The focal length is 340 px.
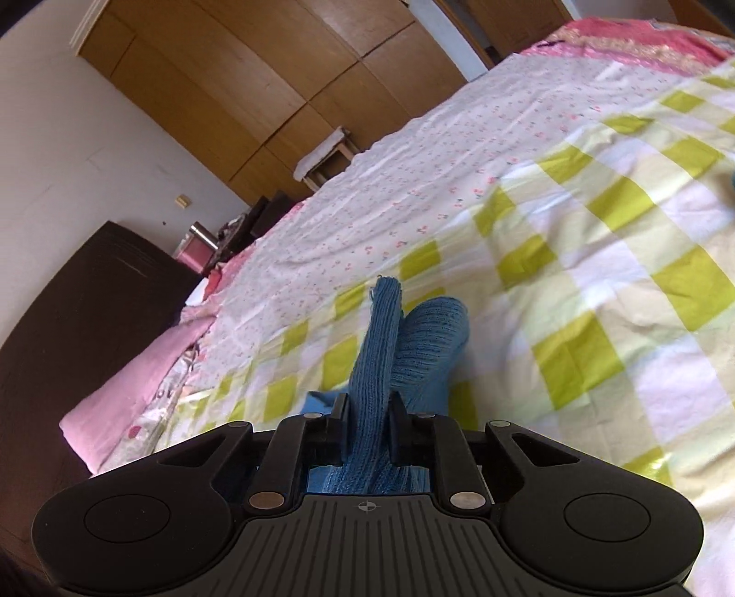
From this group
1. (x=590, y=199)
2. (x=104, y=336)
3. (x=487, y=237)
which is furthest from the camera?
(x=104, y=336)

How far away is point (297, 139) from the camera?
6.438ft

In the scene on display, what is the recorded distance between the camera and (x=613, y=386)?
170 mm

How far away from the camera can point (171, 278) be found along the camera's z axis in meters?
1.397

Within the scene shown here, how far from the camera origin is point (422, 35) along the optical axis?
148.2cm

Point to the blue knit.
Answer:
[374,368]

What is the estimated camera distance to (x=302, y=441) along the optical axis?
83 mm

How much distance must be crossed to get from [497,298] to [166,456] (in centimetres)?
27.5

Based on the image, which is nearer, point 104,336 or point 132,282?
point 104,336

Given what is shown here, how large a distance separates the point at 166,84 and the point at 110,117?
0.441m

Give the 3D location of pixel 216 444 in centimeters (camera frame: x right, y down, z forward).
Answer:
(-3.9, 3.2, 7.7)

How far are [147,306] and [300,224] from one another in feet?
2.658

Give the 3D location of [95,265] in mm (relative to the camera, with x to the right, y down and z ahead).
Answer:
(-1176, -223, 1120)

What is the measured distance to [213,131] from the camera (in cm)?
190.2

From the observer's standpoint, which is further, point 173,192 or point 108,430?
point 173,192

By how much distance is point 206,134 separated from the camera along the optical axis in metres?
1.916

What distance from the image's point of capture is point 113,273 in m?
1.168

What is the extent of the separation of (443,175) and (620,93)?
34.2cm
